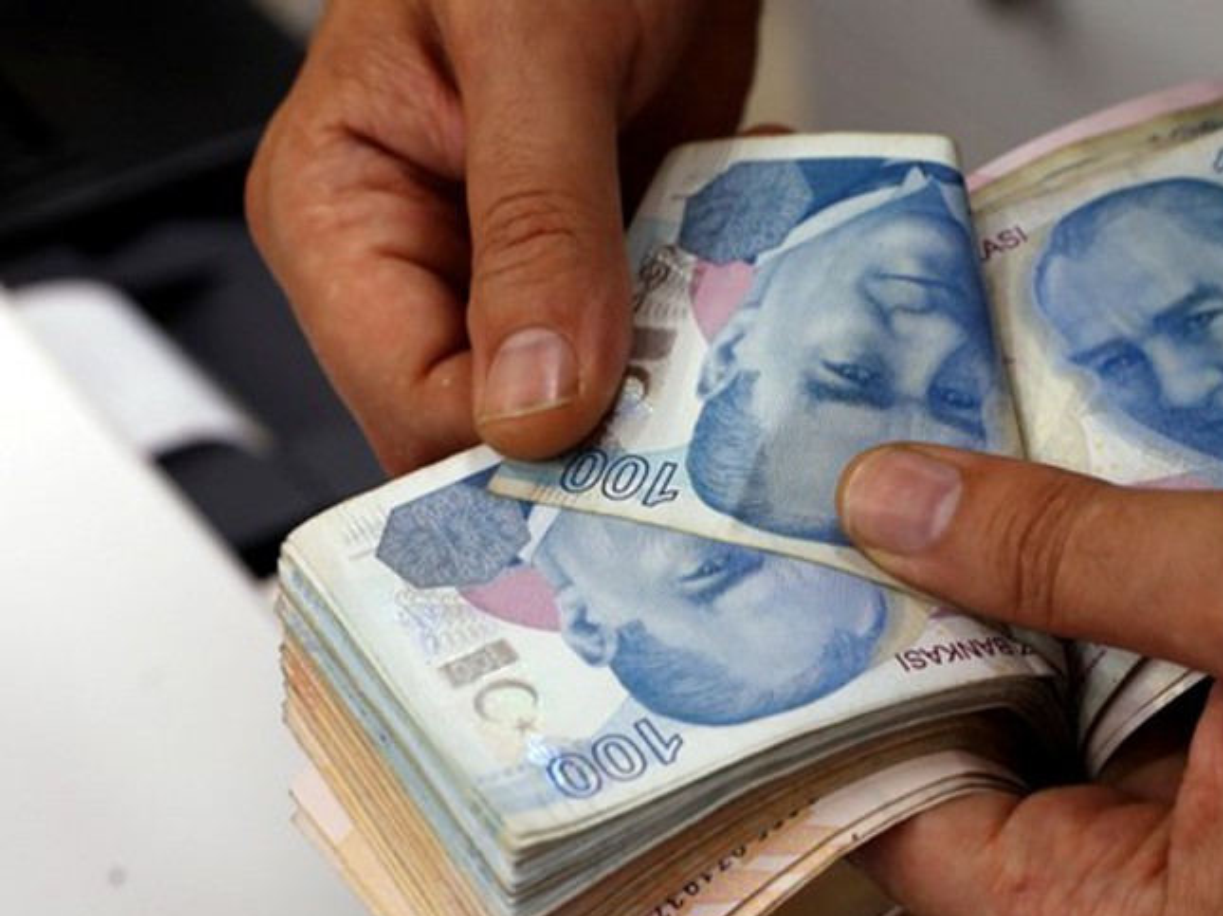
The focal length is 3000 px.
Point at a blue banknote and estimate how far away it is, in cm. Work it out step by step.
Location: (789, 340)
Endpoints: (622, 514), (952, 150)
Size in the image = √((952 - 622)² + (514 - 150)²) = 491 px
Real size ≈ 7.3 cm
Depth = focal length · real size / size in the image = 3000 · 7.3 / 491 = 44.6 cm
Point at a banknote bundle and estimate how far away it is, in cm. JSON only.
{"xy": [727, 586], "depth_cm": 42.4}
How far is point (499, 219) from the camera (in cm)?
43.8
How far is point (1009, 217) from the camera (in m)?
0.472
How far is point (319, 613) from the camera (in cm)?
42.1
